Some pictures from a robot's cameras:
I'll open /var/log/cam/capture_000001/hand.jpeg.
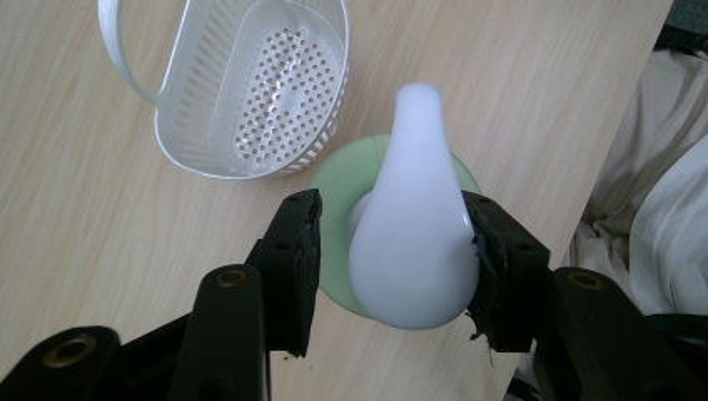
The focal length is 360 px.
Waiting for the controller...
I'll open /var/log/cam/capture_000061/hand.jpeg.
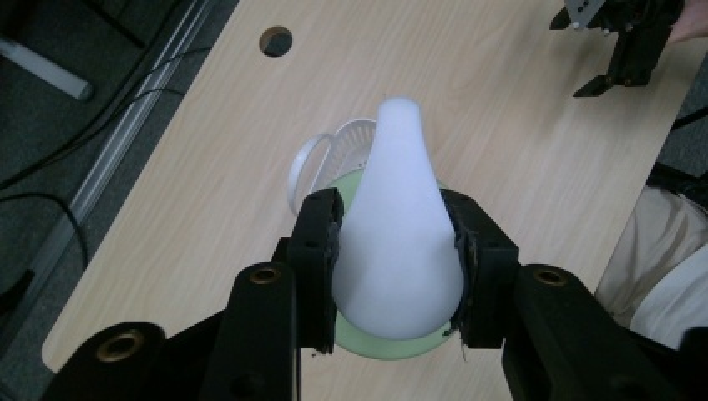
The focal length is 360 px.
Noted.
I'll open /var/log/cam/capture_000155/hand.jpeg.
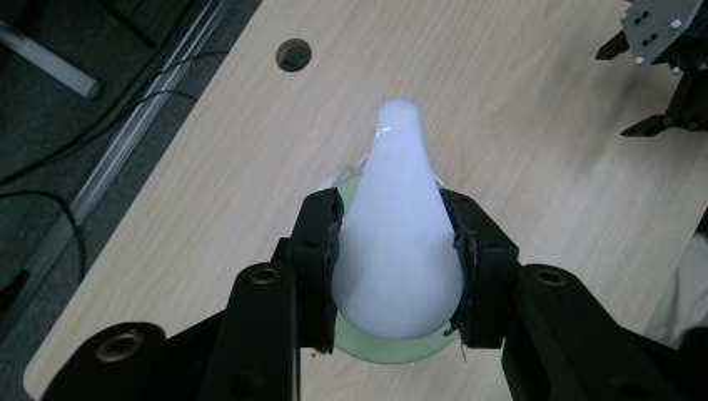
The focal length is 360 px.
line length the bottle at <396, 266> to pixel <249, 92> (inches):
17.9
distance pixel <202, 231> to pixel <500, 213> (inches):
14.4
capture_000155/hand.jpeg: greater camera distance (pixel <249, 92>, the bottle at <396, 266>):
pixel <249, 92>
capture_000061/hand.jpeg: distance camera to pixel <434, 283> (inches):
3.4
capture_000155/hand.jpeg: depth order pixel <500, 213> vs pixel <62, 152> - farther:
pixel <62, 152>
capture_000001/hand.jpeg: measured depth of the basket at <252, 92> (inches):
13.1
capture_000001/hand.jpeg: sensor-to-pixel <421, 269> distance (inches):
3.4
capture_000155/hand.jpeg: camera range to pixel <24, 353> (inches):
45.9
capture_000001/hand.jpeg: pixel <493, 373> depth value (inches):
13.0
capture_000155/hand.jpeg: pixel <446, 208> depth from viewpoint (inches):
4.3
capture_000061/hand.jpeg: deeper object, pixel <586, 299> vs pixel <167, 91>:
pixel <167, 91>
